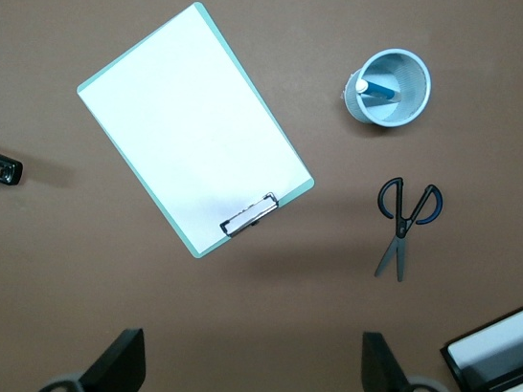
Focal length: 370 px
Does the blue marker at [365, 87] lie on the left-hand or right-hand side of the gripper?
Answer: right
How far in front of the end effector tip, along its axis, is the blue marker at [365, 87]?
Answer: 10.8 in
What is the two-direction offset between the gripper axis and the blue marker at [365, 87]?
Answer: right 4.3 in, up 6.4 in
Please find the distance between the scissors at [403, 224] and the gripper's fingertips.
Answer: 17.7 in
